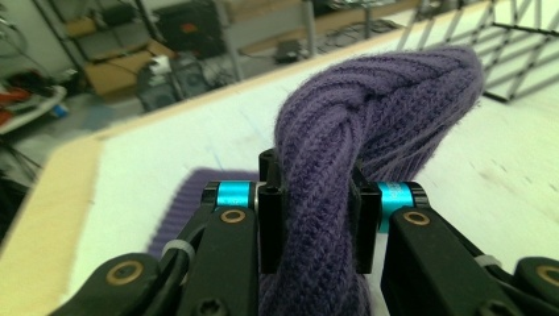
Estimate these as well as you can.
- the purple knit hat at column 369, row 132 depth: 10 centimetres.
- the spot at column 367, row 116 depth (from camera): 9 centimetres.
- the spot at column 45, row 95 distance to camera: 226 centimetres.
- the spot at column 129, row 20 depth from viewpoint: 246 centimetres.
